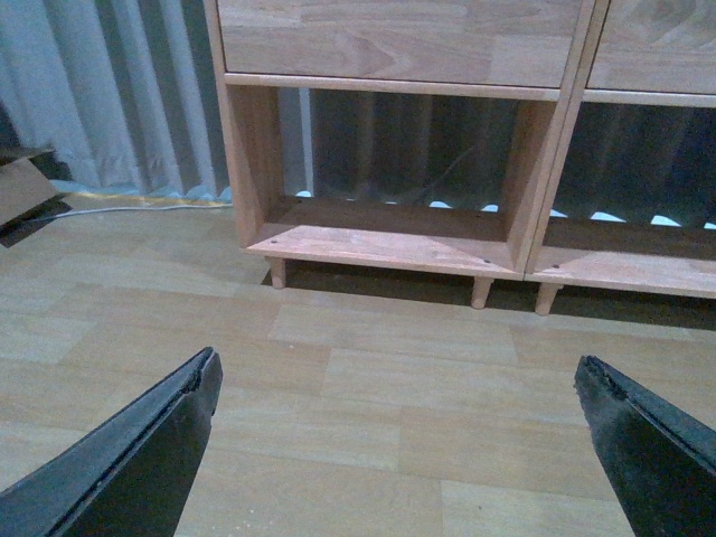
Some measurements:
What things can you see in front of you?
I can see wooden shelving units on short legs, a curtain, a pale cable, a box-like object at the left, a wood-look floor and my two dark gripper fingers.
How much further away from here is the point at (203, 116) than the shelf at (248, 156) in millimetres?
about 306 mm
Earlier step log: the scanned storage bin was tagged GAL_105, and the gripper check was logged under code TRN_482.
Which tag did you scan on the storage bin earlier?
The storage bin was tagged GAL_105.
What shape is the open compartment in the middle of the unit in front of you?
Rectangular
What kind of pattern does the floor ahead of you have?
Wood-look planks
